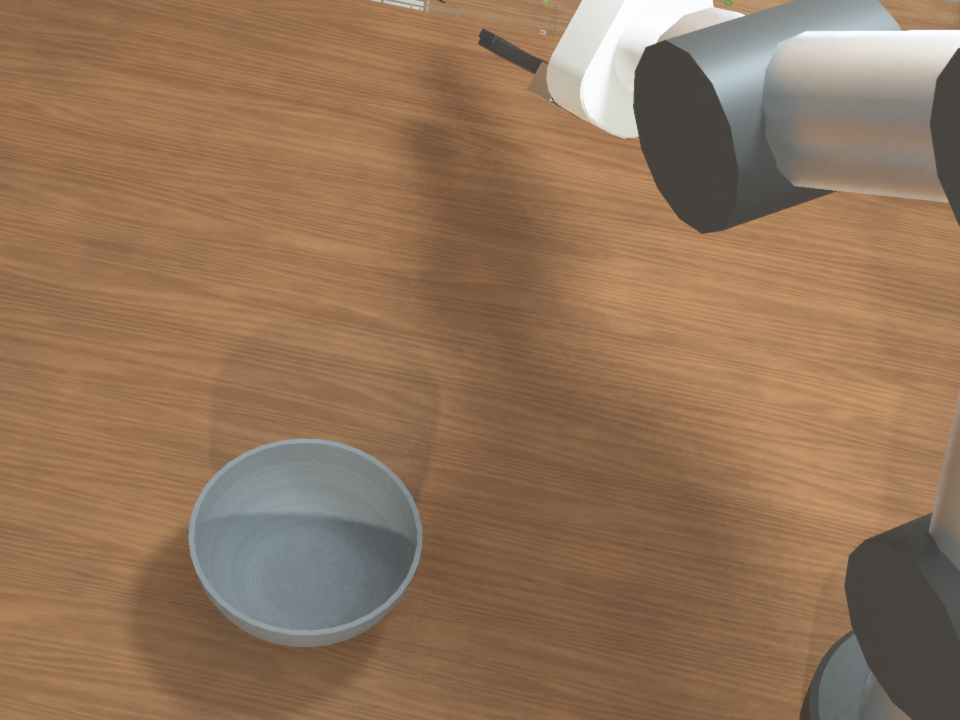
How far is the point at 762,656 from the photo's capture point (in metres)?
1.173

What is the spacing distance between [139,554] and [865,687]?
1.342ft

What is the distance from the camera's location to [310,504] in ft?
3.916

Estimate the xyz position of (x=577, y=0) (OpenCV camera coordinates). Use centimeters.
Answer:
(6.7, -24.7, 143.6)

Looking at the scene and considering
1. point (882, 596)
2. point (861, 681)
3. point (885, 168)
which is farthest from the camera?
point (861, 681)

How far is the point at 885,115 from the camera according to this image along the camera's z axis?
2.949 feet

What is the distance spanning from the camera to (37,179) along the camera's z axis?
134.5 centimetres

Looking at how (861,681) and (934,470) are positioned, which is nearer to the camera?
(861,681)

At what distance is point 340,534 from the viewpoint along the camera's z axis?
1192mm

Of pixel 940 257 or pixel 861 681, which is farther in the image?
pixel 940 257

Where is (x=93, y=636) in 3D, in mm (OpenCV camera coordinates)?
(-212, 152, 1145)

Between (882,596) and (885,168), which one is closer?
(885,168)

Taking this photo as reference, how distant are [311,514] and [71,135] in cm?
34.1

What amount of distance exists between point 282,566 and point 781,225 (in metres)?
0.420

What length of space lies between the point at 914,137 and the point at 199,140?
619 millimetres

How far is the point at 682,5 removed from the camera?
1154mm

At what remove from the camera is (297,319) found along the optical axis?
4.241ft

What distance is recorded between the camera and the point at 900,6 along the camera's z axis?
4.546 feet

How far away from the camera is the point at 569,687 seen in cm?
115.1

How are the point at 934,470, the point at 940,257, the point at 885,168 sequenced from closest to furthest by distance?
the point at 885,168 < the point at 934,470 < the point at 940,257

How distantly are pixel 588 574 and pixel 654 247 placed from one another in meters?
0.256

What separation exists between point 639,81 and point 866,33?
13.3 cm

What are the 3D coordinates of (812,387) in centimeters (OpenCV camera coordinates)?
(20.6, 1.7, 129.4)
